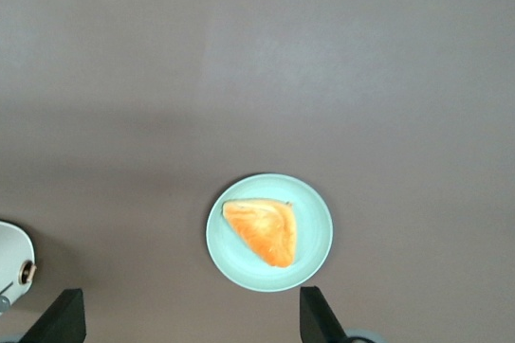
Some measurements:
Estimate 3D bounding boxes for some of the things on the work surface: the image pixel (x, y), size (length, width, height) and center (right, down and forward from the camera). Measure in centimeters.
1. light green plate: [228, 252], [19.8, 19.1, 1.7], [1.9, 10.0, 60.2] cm

